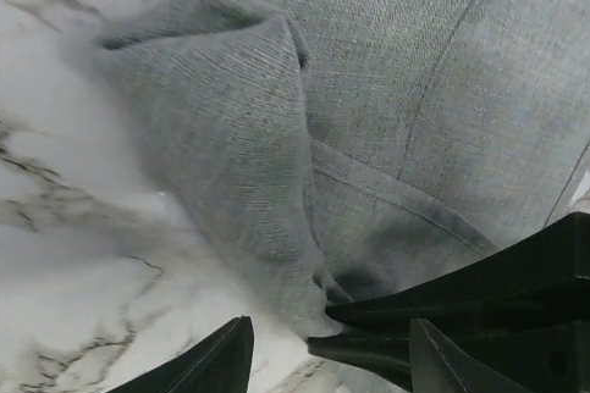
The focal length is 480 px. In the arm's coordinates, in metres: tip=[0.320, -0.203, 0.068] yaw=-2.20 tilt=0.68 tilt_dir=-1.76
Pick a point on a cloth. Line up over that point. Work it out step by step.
Cloth: at (362, 129)
Spot straight below the gripper: (266, 268)
Error right in the picture ≈ 0.054 m
Error up in the picture ≈ 0.038 m
Picture right, in the arm's axes = (cos(yaw), sin(yaw)) = (cos(-2.20), sin(-2.20)) = (-0.589, -0.808)
Picture up, in the arm's axes = (-sin(yaw), cos(yaw)) = (0.808, -0.589)
Move = error right · picture right + error up · picture up = 0.054 · (-0.589, -0.808) + 0.038 · (0.808, -0.589) = (-0.001, -0.066) m
New position = tip + move = (0.320, -0.203) + (-0.001, -0.066) = (0.319, -0.269) m
Length of the move = √((-0.001)² + (-0.066)²) = 0.066 m
Lined up before the move (within 0.02 m)? 0.066 ≥ 0.02, so no
